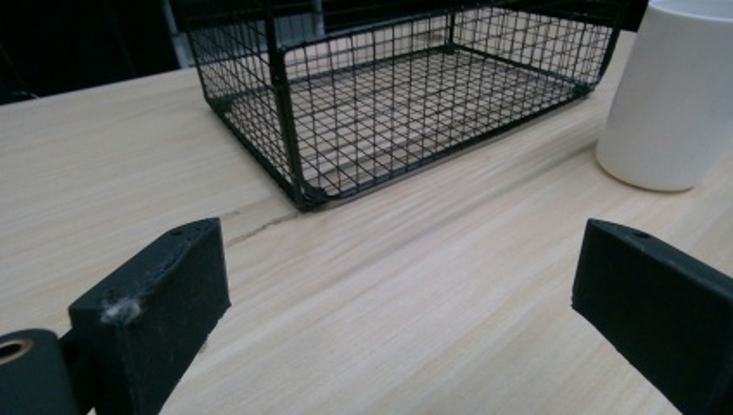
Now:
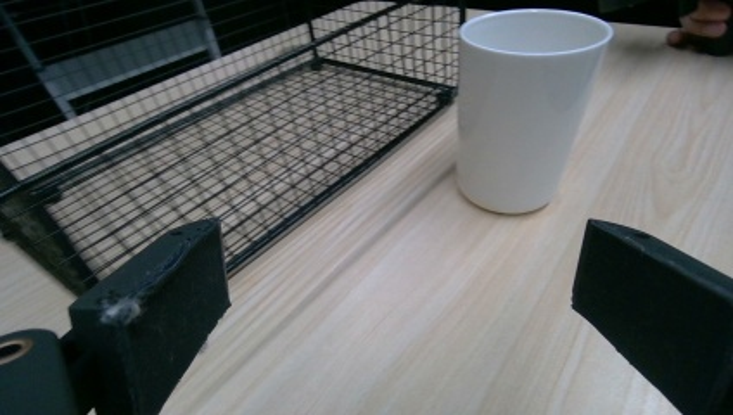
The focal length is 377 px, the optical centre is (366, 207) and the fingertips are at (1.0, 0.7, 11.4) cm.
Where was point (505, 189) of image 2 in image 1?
[651, 167]
